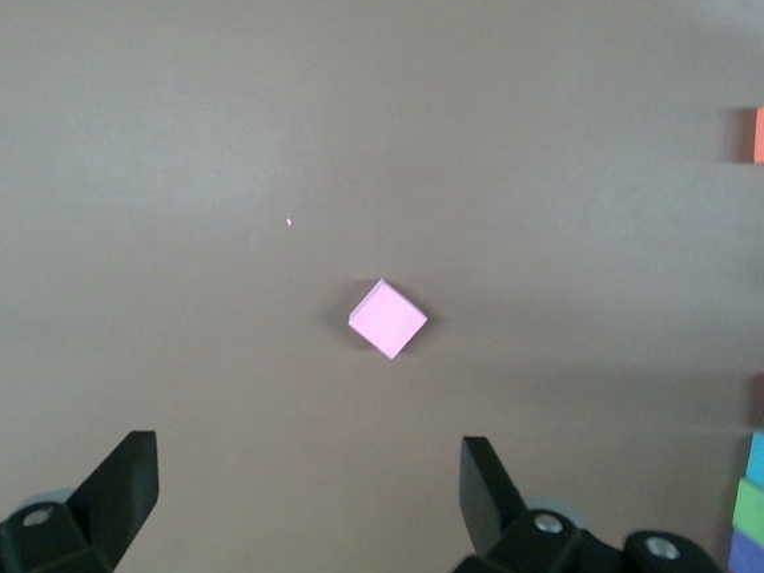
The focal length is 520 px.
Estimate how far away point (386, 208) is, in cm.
61.0
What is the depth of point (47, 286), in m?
0.63
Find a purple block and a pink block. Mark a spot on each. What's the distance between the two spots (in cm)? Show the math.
Purple block: at (742, 561), depth ≈ 62.4 cm
Pink block: at (383, 318), depth ≈ 56.1 cm
Gap in the image plane ≈ 53.3 cm
Depth gap = 62.4 - 56.1 = 6.3 cm
Total distance = √(gap in the image plane² + depth gap²) = √(53.3² + 6.3²) = 53.7 cm
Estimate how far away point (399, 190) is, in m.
0.61
